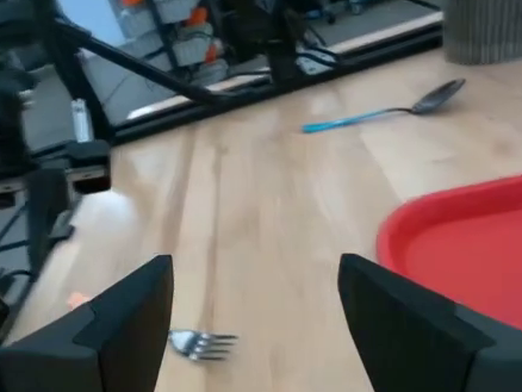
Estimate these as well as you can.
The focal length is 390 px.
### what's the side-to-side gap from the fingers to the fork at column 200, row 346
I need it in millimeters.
23 millimeters to the left

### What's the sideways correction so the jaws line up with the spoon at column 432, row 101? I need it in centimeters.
24.0 centimeters to the right

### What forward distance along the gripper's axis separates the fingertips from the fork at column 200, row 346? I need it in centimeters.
around 14.5 centimeters

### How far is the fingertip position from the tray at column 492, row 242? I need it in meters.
around 0.264 meters

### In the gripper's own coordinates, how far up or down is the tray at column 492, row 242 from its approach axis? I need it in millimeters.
73 millimeters down

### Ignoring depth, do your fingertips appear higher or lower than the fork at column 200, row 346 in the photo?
higher

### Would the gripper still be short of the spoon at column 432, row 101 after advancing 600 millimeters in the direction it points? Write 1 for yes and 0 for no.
0

